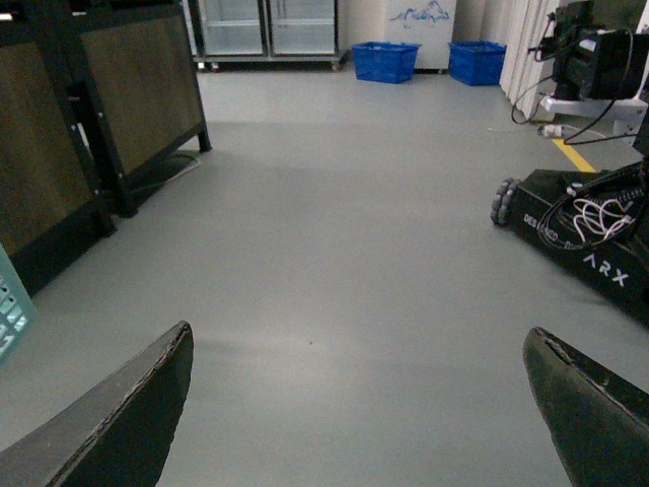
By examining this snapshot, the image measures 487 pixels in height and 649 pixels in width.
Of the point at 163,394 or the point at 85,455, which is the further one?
the point at 163,394

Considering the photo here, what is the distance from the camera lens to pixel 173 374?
0.282 feet

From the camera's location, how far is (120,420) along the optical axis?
0.225 ft

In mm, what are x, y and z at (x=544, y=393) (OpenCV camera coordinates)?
(50, 33, 91)

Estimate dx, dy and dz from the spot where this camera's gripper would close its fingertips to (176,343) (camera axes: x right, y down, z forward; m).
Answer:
(-0.040, -0.002, -0.012)

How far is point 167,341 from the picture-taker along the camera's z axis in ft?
0.284

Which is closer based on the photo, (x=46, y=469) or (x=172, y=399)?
(x=46, y=469)

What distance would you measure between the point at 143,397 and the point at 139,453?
0.011 m

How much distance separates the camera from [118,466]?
0.228ft

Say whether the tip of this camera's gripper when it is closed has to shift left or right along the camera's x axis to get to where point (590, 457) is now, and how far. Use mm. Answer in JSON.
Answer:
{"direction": "right", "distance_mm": 44}

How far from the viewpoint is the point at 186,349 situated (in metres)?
0.094

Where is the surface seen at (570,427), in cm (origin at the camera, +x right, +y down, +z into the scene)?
(5.1, 3.7, 8.2)

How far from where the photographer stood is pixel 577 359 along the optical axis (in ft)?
0.272

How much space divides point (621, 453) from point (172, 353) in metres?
0.087

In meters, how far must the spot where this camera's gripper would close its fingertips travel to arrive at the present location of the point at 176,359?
0.042

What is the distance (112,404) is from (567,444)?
9.0 centimetres

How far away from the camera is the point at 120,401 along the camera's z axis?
7.0 centimetres

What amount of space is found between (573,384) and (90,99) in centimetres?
142.3

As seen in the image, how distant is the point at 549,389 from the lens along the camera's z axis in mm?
88

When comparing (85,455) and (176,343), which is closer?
(85,455)

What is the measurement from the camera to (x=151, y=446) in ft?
0.261

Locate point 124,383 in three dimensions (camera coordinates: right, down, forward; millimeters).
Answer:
(-37, 25, 74)
